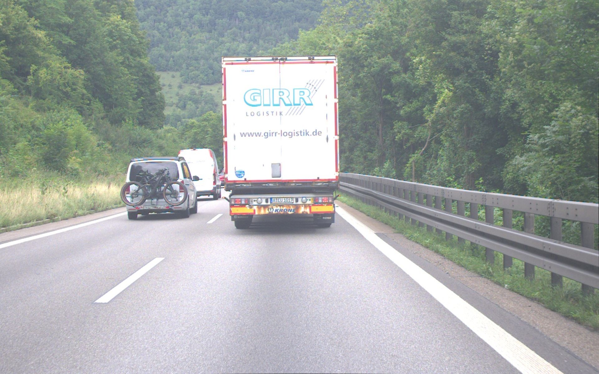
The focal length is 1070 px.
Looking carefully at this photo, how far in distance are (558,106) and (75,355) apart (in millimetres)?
26430

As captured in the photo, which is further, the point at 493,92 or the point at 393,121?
the point at 393,121

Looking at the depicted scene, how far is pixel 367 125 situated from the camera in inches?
3024

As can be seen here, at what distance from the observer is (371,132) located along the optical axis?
251ft

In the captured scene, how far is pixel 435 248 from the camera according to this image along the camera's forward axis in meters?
20.2

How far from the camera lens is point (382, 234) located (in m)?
24.1

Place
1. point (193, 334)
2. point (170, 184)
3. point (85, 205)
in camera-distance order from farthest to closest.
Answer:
point (85, 205) → point (170, 184) → point (193, 334)

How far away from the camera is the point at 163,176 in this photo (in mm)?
31267

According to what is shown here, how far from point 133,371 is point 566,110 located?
26806 mm

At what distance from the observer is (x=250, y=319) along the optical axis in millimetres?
10665

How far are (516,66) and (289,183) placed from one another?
20.0 meters

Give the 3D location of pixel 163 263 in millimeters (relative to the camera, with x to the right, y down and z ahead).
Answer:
(-2108, 1257, 16824)

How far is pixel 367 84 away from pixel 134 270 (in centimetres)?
5612

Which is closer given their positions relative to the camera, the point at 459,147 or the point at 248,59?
the point at 248,59

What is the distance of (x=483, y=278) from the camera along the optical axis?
579 inches

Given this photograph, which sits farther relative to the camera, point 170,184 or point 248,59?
point 170,184

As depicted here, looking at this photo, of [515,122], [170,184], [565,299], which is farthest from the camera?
[515,122]

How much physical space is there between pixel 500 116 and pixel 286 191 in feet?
55.4

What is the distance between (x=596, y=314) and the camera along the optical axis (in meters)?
10.6

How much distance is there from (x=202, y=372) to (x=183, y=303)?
4105mm

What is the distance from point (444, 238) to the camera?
67.5 ft

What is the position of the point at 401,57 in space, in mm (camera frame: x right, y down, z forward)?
(5846, -7056, 60409)

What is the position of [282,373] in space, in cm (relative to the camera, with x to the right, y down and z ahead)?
(-11, 138, 780)
